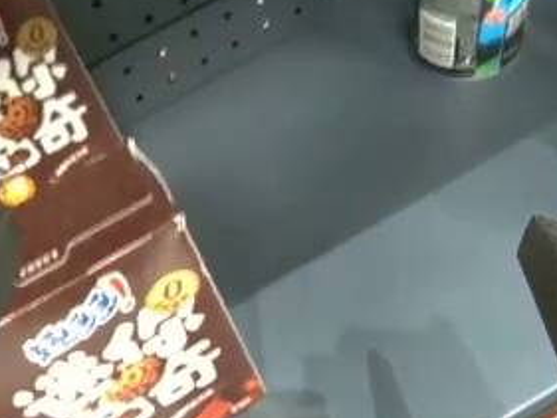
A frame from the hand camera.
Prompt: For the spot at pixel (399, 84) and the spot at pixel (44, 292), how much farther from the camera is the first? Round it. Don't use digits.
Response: ten inches

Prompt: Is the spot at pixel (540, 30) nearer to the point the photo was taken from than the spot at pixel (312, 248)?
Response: no

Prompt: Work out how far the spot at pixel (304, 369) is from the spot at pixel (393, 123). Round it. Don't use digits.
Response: seven inches

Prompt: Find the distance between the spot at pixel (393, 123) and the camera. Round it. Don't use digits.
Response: sixteen inches

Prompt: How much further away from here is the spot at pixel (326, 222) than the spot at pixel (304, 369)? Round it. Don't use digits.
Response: two inches

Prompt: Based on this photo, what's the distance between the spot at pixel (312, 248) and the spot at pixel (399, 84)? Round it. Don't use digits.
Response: five inches

